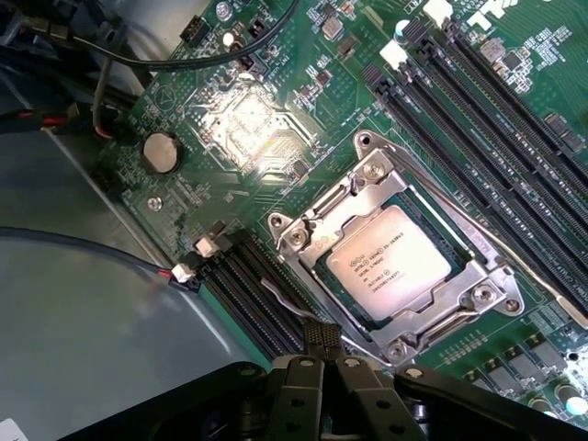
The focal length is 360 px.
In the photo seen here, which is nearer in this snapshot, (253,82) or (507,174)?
(507,174)

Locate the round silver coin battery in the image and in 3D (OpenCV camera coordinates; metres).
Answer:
(160, 152), at (-0.067, -0.037, 0.183)

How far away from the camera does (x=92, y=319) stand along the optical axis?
14.7 centimetres

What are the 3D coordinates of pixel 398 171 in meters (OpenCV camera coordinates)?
(0.043, -0.022, 0.149)

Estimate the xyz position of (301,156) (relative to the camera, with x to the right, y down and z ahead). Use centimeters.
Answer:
(0.4, -3.1, 16.7)

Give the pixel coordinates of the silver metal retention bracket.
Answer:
[394,276]

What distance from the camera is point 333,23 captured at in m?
0.151

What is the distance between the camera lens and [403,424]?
7.4 centimetres

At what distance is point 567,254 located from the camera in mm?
142

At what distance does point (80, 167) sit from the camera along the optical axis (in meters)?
0.196

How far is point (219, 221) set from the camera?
18.6 cm

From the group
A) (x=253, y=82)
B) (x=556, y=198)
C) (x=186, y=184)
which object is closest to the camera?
(x=556, y=198)

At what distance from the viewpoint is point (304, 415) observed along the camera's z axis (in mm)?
79

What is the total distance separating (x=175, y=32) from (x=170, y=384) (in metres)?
0.172

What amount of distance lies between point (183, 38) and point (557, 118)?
0.527 ft

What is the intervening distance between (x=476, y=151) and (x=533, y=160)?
0.066 feet

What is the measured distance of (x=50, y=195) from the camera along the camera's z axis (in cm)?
17.0

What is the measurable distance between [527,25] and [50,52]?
232 mm

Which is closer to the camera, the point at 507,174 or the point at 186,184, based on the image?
the point at 507,174
